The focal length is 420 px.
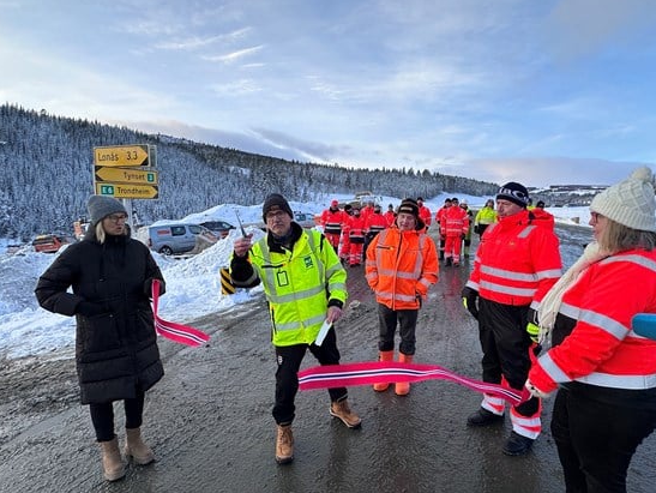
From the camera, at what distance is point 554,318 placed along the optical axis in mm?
2275

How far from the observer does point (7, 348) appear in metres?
6.19

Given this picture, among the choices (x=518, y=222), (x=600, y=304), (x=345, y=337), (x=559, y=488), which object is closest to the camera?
(x=600, y=304)

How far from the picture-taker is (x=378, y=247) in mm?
4490

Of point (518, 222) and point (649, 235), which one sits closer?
point (649, 235)

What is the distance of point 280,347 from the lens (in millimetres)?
3382

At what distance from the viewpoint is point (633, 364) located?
192cm

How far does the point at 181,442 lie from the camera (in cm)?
361

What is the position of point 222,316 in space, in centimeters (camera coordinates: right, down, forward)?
(-189, 126, 761)

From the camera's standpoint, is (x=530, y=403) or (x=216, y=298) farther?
(x=216, y=298)

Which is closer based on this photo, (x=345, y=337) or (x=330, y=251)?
(x=330, y=251)

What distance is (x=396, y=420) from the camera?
3809 millimetres

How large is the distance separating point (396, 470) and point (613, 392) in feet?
5.65

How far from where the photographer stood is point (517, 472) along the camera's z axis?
9.99 feet

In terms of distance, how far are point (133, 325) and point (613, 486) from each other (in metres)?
3.21

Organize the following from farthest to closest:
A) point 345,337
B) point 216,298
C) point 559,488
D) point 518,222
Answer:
point 216,298, point 345,337, point 518,222, point 559,488

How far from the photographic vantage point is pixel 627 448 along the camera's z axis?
1995 millimetres

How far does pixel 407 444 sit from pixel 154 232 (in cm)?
2075

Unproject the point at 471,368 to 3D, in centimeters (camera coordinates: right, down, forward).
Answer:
(173, 147, 496)

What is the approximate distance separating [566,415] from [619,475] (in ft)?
1.26

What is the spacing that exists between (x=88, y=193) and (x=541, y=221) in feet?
271

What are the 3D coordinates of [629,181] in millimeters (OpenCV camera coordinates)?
(1489, -318, 2025)

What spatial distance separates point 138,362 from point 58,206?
6995 cm
